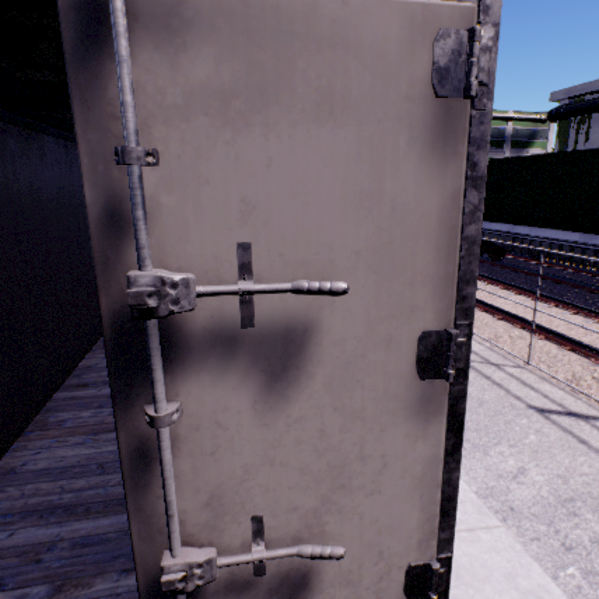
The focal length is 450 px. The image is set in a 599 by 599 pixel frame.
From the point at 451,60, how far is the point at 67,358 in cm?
489

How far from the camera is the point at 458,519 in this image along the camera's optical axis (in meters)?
4.02

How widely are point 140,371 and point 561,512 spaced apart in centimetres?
497

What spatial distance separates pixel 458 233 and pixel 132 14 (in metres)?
1.25

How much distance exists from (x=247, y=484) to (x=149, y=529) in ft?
1.33

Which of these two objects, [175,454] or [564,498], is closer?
[175,454]

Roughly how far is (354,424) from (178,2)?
1539mm

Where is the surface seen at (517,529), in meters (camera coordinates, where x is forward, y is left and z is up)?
(4.47, -2.29, -2.42)

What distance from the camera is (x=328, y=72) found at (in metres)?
1.45

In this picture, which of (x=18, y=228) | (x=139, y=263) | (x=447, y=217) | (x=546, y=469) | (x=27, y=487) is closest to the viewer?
(x=139, y=263)

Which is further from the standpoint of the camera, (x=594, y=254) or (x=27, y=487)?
(x=594, y=254)

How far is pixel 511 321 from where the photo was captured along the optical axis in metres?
9.81

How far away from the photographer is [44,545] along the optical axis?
8.77 ft

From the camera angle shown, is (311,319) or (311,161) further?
(311,319)

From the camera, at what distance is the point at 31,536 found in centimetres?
275

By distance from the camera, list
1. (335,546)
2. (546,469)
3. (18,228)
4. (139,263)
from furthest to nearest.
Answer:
(546,469) > (18,228) > (335,546) > (139,263)

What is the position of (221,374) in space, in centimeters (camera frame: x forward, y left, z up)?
(165, 28, -27)

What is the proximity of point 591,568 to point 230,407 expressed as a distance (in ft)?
14.2

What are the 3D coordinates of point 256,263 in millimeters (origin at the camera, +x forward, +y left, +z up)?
(1570, 141, 121)

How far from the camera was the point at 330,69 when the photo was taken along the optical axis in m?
1.45

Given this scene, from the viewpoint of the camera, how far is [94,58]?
137 centimetres

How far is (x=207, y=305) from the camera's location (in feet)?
5.20

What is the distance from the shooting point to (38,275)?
14.6 ft
